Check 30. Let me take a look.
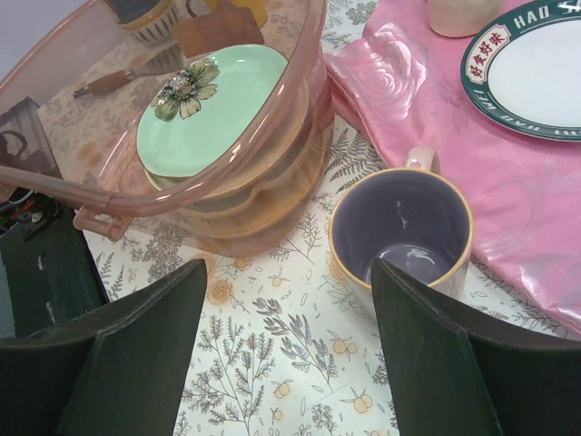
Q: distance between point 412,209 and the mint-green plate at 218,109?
264 millimetres
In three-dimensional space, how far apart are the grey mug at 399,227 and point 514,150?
148 millimetres
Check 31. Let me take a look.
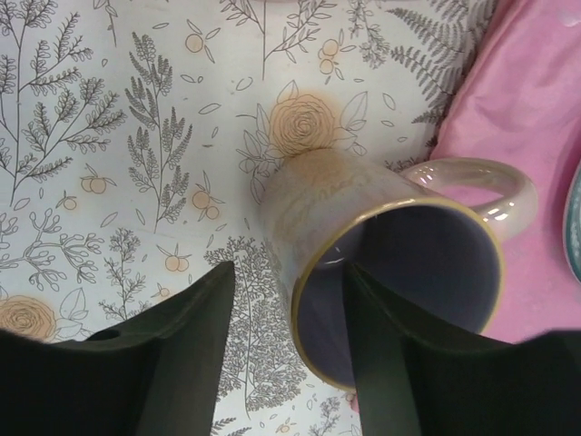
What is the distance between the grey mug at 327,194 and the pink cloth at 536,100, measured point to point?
168 millimetres
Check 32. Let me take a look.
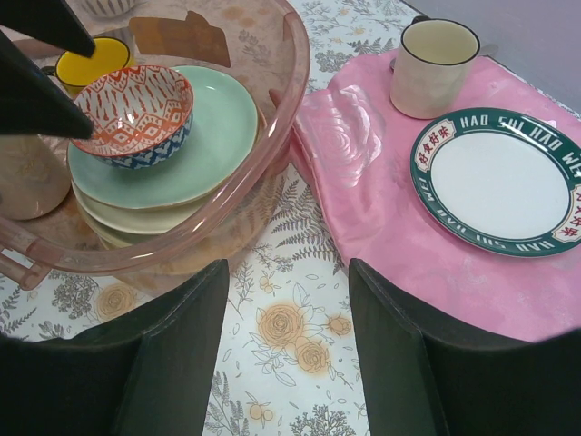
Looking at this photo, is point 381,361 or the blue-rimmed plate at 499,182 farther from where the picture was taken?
the blue-rimmed plate at 499,182
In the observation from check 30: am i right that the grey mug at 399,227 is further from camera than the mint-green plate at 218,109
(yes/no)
no
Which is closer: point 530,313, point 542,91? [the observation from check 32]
point 530,313
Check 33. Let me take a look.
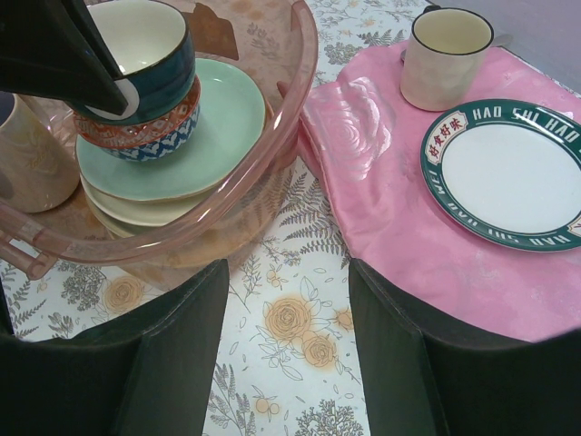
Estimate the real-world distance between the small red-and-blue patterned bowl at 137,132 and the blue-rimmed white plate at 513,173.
383 millimetres
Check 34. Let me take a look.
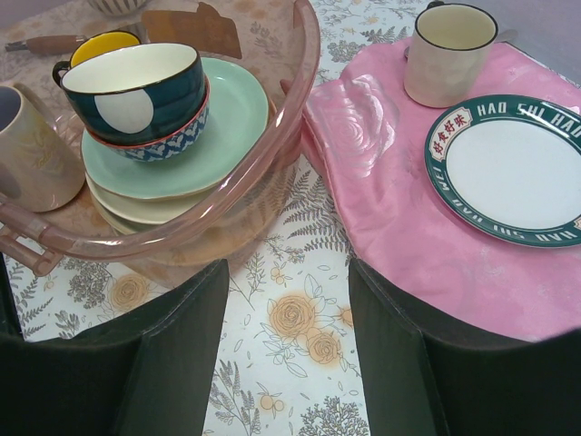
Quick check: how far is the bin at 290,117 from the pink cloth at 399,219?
166 millimetres
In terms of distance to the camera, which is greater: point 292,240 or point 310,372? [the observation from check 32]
point 292,240
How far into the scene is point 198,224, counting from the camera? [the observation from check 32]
219 millimetres
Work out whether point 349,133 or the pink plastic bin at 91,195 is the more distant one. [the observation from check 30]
point 349,133
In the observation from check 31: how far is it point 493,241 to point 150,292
205 millimetres
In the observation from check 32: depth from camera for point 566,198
382 millimetres
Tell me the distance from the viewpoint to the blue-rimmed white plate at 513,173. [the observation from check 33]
389 millimetres
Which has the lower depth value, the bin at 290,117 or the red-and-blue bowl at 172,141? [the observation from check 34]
the bin
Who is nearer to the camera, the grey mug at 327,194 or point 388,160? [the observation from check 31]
the grey mug at 327,194
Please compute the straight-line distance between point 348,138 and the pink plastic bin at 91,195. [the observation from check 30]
275 millimetres
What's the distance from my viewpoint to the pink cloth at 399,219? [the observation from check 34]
355 millimetres
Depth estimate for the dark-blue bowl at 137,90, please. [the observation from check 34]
259 millimetres
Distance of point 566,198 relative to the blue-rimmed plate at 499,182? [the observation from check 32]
69 millimetres
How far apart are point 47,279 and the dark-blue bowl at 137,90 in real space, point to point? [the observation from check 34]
250 millimetres
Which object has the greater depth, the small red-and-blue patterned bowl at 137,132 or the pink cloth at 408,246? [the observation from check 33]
the pink cloth
